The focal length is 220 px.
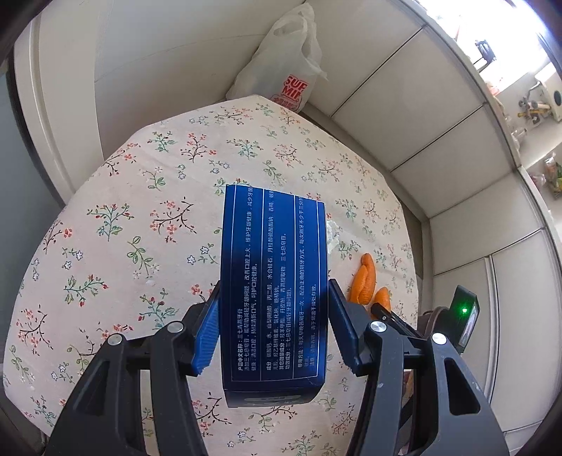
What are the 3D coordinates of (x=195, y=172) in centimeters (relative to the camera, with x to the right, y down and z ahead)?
(-10.4, -7.6, 25.5)

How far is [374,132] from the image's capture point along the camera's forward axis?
32.90 inches

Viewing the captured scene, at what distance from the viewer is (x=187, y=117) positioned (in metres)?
0.28

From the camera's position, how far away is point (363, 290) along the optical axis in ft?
0.94

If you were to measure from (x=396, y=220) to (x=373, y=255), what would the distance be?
0.16m

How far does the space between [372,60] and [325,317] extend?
0.92 metres

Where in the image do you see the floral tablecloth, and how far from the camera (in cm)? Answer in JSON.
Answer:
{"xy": [141, 210], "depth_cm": 20.4}

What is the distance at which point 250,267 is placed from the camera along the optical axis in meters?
0.11

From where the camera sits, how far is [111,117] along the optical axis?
0.27 m

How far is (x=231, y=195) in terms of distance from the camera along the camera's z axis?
4.58 inches

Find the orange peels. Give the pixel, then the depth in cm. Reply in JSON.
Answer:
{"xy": [364, 277], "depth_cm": 29.7}

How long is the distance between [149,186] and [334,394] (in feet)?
1.17

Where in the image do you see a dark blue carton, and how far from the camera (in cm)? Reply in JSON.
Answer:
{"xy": [269, 239], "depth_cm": 11.4}

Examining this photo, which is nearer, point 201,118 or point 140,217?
point 140,217

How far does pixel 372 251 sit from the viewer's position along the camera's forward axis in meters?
0.36

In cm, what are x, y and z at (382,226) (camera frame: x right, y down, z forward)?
(21.8, -1.1, 41.1)

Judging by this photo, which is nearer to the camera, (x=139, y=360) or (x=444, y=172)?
(x=139, y=360)

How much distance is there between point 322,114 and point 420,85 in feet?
1.55

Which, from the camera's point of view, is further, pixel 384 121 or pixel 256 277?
pixel 384 121

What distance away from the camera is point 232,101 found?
13.74 inches
